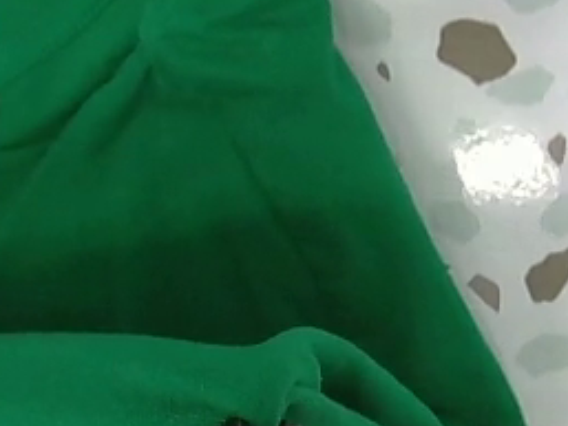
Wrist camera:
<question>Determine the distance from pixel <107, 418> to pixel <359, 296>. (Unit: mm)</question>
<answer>My estimate is 117 millimeters.</answer>
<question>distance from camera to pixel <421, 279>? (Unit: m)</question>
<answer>The depth is 0.257 meters.</answer>
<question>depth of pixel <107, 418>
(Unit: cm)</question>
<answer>It's about 16.0 centimeters away.</answer>
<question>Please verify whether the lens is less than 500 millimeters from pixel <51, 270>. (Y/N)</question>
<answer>Y</answer>
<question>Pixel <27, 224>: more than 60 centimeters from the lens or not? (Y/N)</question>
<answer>N</answer>
